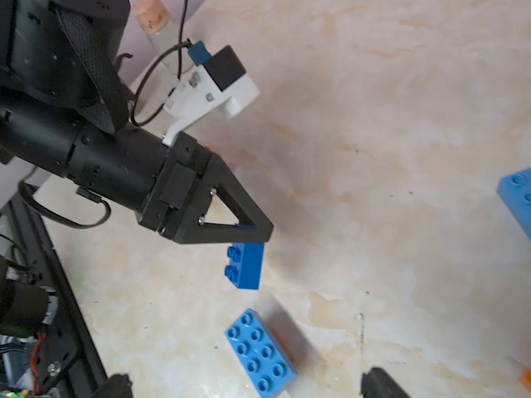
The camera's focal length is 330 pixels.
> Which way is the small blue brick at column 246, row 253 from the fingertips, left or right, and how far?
left by 0.3 cm
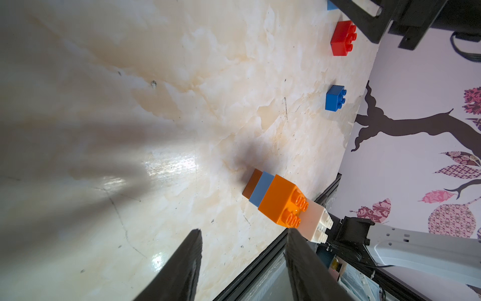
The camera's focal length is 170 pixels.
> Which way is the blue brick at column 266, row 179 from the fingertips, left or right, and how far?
right by 2.1 cm
